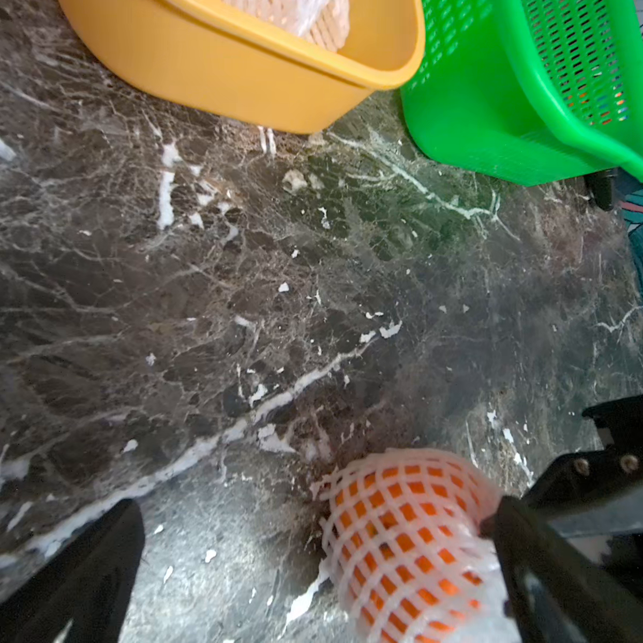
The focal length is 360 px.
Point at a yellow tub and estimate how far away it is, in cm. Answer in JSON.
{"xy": [200, 54], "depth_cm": 12.9}
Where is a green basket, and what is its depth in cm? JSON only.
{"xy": [528, 97], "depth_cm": 18.0}
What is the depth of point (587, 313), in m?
0.412
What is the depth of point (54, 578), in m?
0.068
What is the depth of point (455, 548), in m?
0.132
